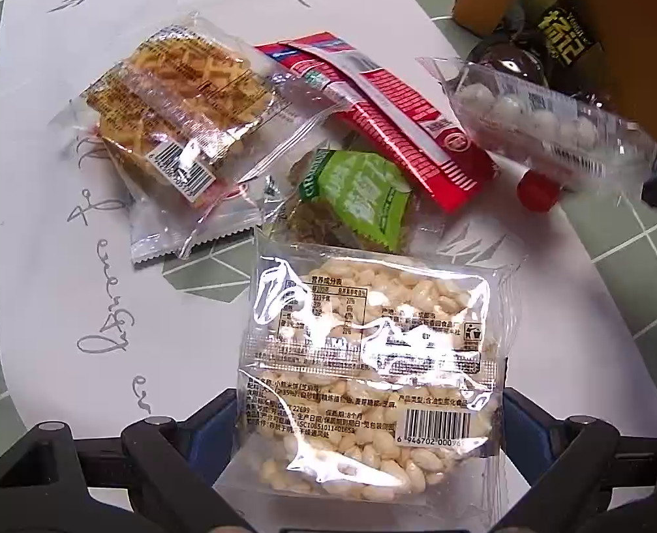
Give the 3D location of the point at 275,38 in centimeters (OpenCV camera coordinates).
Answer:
(-3.5, -14.0, 27.5)

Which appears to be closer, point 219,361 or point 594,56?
point 219,361

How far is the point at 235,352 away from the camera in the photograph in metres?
0.21

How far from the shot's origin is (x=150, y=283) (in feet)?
0.71

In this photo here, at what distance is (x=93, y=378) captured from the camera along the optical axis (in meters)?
0.20

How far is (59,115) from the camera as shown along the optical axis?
0.25 m

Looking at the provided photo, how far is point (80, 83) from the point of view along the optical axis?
258 mm

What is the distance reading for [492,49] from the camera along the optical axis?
22.3cm

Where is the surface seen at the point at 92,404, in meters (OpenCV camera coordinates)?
(-0.106, 0.060, 0.192)

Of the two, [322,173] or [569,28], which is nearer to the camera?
[322,173]

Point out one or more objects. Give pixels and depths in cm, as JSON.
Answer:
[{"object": "puffed-rice pack", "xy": [372, 369], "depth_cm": 13.4}]

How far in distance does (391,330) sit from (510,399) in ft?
0.13

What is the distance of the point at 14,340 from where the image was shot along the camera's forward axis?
20.0 cm

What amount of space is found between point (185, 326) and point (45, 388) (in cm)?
7.5

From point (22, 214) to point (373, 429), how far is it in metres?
0.21

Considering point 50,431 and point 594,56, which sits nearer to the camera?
point 50,431

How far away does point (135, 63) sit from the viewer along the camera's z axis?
216 mm

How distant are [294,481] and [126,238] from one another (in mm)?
149
